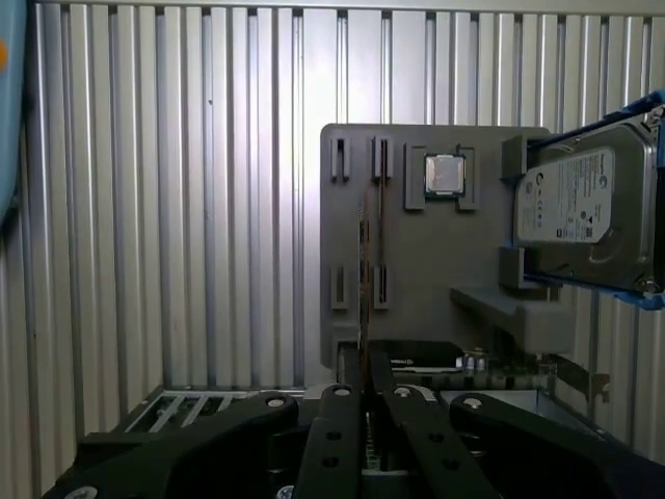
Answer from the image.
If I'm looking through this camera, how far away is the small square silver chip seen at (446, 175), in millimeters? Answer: 345 mm.
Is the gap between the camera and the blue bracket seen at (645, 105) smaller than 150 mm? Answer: Nope.
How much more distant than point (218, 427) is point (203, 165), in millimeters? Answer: 256 mm.
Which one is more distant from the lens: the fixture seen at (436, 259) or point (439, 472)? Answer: The fixture seen at (436, 259).
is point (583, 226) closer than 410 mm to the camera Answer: Yep.
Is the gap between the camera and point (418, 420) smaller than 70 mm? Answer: Nope.
